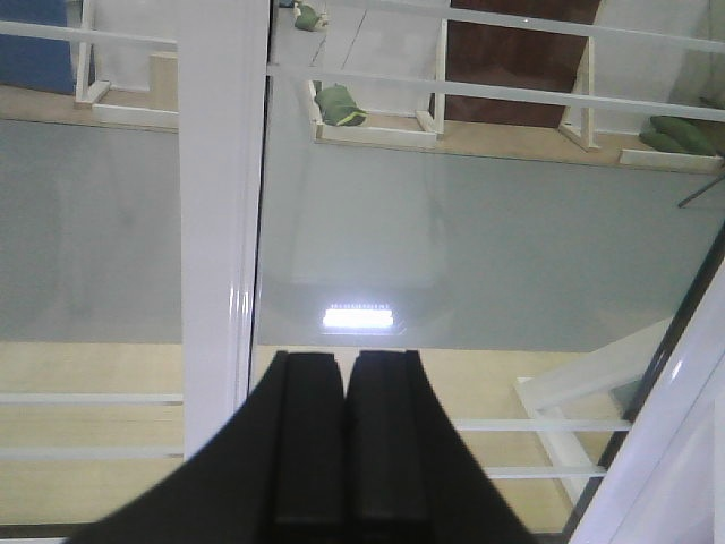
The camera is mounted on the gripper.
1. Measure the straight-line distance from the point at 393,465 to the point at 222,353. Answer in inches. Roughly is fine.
Close to 24 inches.
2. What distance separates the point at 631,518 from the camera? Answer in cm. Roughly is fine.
Roughly 93 centimeters.
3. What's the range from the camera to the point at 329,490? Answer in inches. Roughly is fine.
About 3 inches from the camera.
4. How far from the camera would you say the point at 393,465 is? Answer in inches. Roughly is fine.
3 inches, roughly.
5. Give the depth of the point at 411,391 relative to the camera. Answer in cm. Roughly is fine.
I'd say 10 centimeters.
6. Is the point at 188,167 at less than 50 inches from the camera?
Yes.
